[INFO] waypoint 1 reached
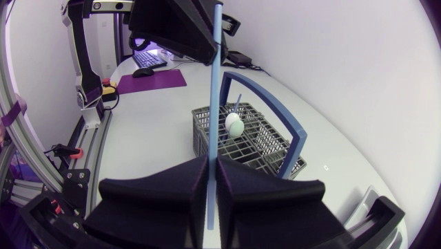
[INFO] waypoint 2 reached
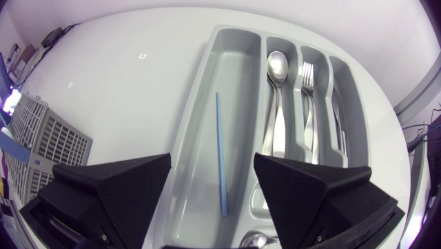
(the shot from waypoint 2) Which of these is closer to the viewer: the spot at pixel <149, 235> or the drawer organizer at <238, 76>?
the spot at pixel <149, 235>
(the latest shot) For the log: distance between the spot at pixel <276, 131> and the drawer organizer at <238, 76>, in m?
about 0.116 m
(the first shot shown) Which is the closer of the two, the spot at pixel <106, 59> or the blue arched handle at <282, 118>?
the blue arched handle at <282, 118>
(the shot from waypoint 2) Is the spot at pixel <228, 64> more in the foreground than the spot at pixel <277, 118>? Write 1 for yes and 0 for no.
0
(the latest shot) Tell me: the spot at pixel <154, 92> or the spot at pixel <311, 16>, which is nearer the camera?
the spot at pixel <154, 92>
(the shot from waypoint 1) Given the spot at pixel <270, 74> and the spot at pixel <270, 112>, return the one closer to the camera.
the spot at pixel <270, 112>
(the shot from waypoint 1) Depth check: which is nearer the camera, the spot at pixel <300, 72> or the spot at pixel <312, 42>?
the spot at pixel <312, 42>
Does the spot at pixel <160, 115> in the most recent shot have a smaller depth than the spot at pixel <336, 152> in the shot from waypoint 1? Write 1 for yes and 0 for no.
1
